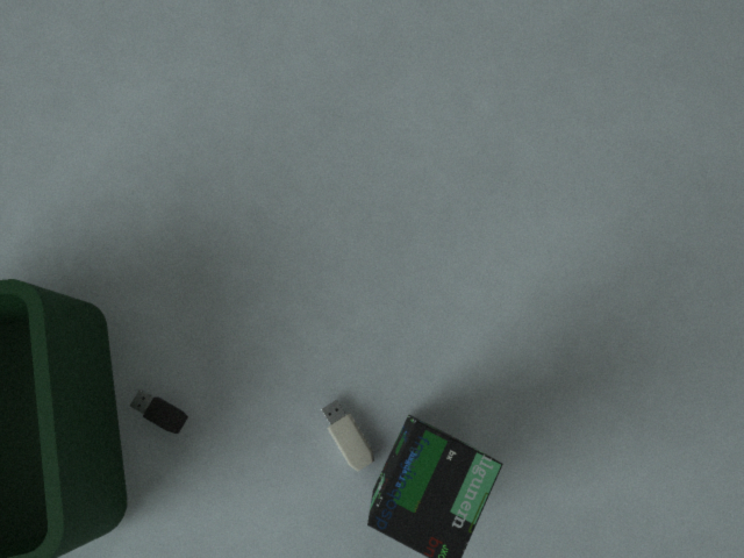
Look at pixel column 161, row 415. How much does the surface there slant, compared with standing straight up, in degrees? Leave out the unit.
90

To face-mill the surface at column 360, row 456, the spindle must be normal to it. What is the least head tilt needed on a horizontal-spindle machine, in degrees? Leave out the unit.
86

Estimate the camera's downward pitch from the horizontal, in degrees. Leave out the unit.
79

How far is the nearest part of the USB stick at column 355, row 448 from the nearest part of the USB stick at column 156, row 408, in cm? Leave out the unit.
8.9

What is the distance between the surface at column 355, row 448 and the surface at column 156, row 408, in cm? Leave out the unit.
13.3

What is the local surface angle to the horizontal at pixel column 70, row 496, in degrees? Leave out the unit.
90

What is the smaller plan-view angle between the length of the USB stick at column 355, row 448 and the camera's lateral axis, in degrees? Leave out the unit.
58

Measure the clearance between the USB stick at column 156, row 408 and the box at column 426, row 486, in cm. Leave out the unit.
13.1

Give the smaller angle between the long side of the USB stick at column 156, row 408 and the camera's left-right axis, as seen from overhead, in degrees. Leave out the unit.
29

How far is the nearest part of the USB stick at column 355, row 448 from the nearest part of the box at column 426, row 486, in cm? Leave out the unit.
0.7

